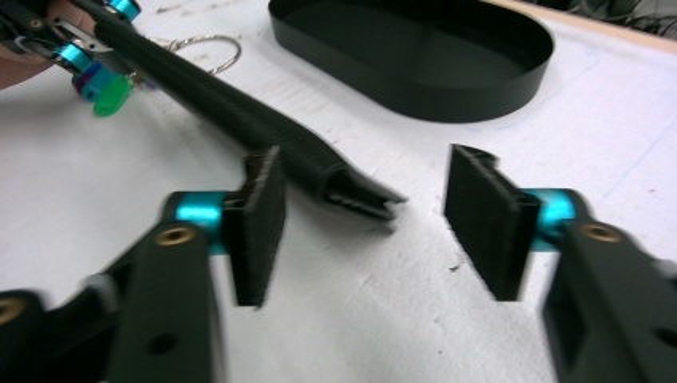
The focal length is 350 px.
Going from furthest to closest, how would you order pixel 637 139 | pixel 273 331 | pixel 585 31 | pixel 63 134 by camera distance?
pixel 585 31, pixel 63 134, pixel 637 139, pixel 273 331

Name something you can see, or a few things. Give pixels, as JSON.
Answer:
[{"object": "key ring", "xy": [213, 48]}]

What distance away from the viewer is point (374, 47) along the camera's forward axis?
342 mm

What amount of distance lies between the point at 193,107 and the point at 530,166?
20.3 cm

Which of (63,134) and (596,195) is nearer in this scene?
(596,195)

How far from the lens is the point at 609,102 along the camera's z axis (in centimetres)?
25.6

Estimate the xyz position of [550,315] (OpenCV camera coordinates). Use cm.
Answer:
(4.7, 2.8, 7.7)

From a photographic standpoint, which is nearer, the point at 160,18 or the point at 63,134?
the point at 63,134

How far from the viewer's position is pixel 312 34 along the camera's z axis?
14.67 inches

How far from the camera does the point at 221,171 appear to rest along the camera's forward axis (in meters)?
0.239

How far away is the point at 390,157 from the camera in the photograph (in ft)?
0.771

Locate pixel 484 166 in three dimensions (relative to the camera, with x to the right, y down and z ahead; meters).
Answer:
(0.040, -0.007, 0.095)

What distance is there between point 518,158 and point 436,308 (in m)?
0.121

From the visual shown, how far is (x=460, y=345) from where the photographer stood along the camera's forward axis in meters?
0.151

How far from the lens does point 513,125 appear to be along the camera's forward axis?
0.811 feet

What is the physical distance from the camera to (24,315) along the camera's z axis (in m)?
0.054

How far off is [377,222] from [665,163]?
7.15 inches

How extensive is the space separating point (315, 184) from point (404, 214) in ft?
0.252
